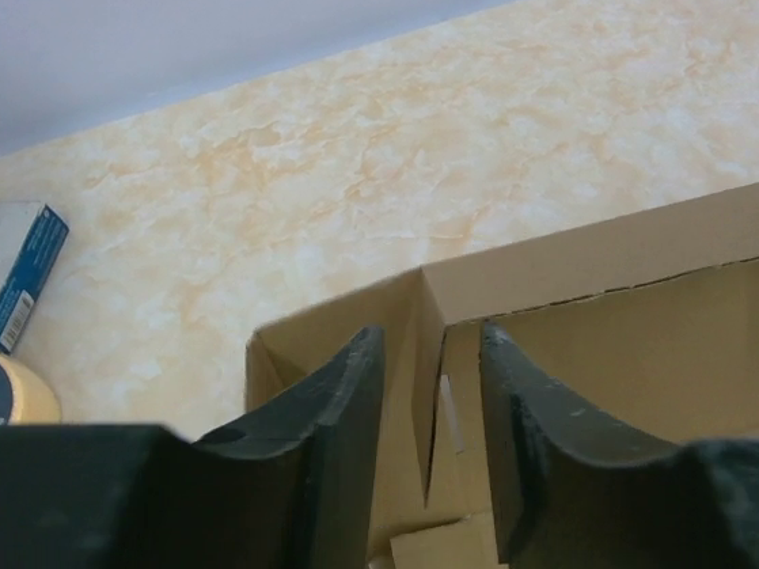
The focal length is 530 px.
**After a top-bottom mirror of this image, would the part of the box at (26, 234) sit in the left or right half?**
left

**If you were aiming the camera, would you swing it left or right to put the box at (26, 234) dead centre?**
left

